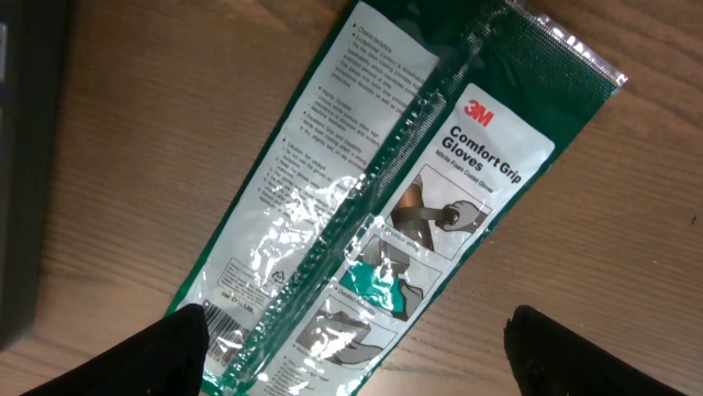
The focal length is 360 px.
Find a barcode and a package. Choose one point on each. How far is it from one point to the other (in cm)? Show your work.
Barcode: at (227, 333), depth ≈ 22.4 cm
Package: at (453, 89), depth ≈ 17.9 cm
Gap across the image ≈ 19.0 cm
Depth gap = 22.4 - 17.9 = 4.5 cm
Total distance = √(gap across the image² + depth gap²) = √(19.0² + 4.5²) = 19.5 cm
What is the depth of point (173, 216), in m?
0.219
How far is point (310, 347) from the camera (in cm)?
22.0
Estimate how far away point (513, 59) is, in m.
0.177
